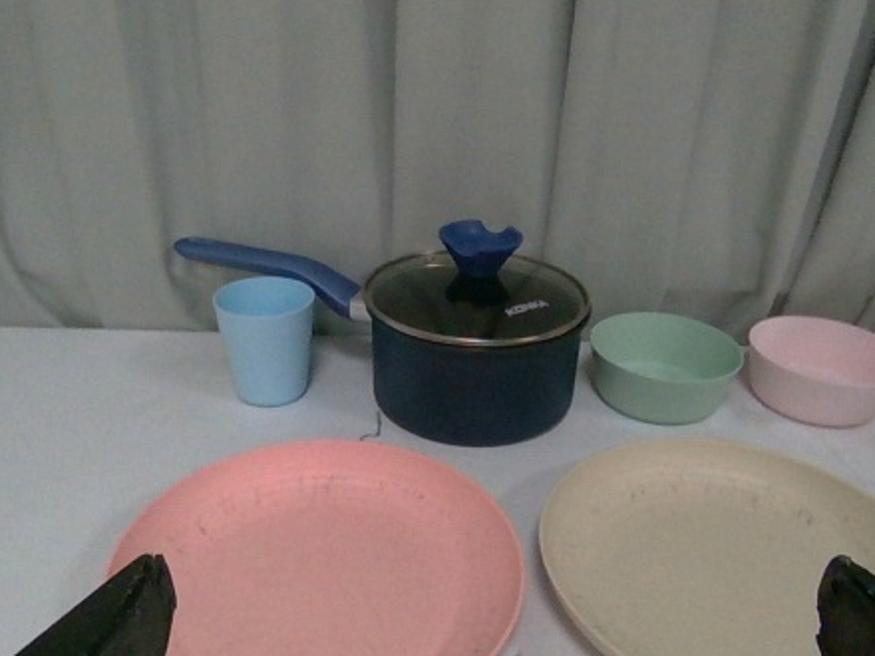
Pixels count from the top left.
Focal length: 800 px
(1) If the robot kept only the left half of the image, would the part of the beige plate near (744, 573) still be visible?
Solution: No.
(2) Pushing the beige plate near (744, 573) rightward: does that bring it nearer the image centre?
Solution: No.
